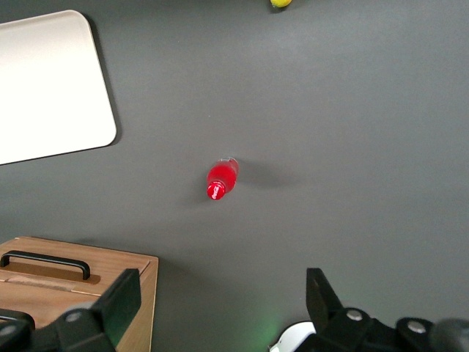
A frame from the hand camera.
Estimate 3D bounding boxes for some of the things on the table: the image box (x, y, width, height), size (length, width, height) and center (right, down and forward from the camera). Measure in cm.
- red bottle: [207, 158, 32, 42], [4.7, 4.1, 18.0], [-1.9, -0.5, 52.0] cm

